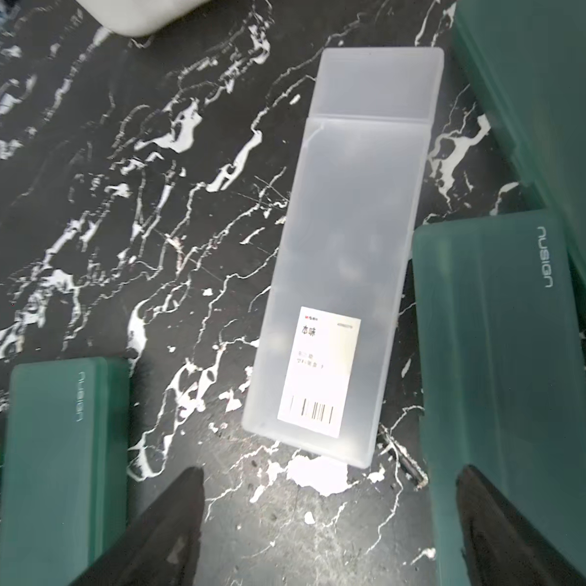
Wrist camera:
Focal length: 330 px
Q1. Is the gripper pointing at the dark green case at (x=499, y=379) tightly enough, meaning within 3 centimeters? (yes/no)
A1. no

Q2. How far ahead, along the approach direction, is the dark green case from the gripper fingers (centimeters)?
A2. 5.5

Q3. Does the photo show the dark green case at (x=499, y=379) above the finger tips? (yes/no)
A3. yes

